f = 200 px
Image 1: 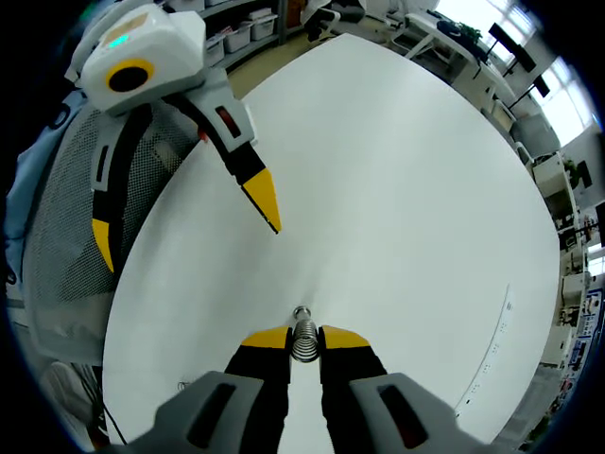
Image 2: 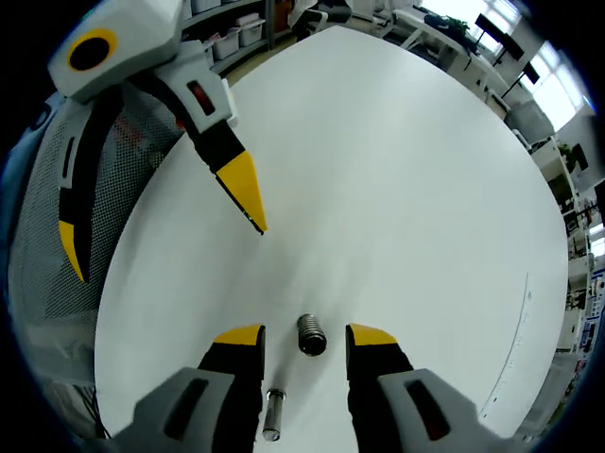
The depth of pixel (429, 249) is 17 centimetres.
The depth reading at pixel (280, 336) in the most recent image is 15 centimetres.
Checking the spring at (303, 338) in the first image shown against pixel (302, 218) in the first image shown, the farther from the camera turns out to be pixel (302, 218) in the first image shown.
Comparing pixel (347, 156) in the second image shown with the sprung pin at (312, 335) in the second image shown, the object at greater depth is pixel (347, 156) in the second image shown.
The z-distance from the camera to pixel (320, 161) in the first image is 23 centimetres.
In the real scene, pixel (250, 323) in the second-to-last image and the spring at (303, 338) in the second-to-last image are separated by 11 centimetres, point to point.
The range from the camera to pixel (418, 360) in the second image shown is 14 centimetres.
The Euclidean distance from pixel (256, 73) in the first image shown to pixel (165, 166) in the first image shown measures 158 centimetres.
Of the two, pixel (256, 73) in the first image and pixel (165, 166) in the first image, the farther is pixel (256, 73) in the first image.
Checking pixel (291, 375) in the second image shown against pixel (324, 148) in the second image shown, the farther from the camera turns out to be pixel (324, 148) in the second image shown.
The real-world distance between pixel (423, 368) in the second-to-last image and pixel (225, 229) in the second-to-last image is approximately 31 centimetres.
